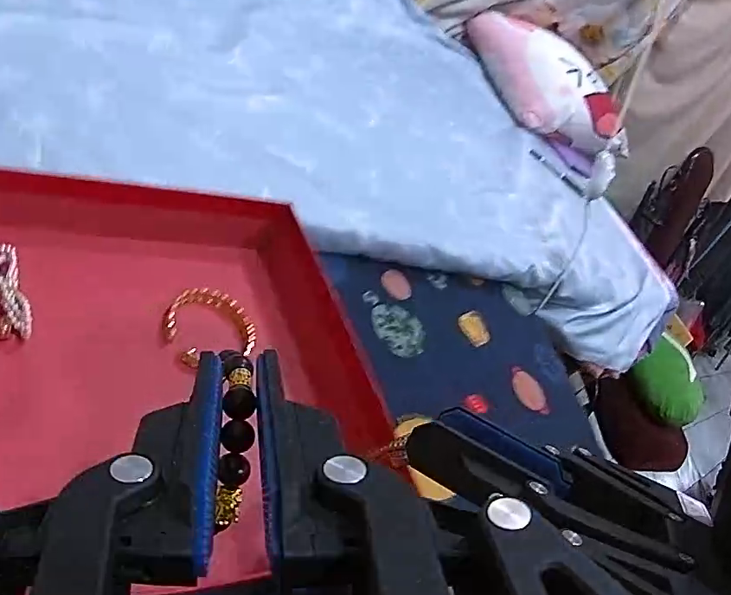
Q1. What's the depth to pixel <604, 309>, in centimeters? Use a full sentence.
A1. Measured from the camera, pixel <604, 309> is 70.3 centimeters away.

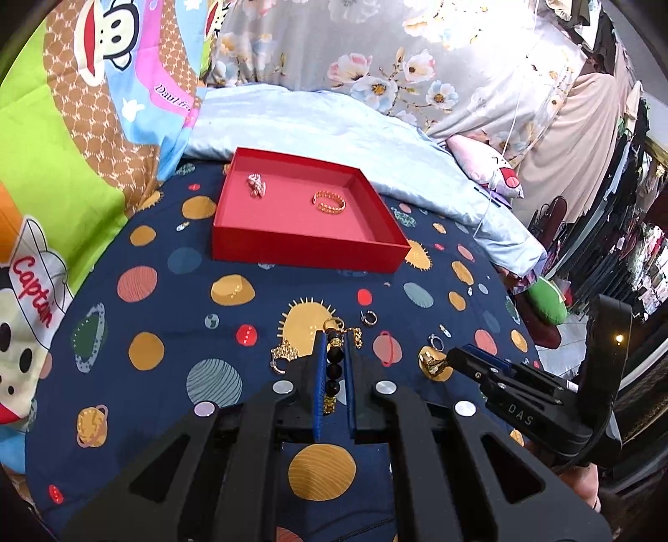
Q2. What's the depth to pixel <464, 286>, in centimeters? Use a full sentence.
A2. Measured from the camera, pixel <464, 286> is 39.8 centimeters away.

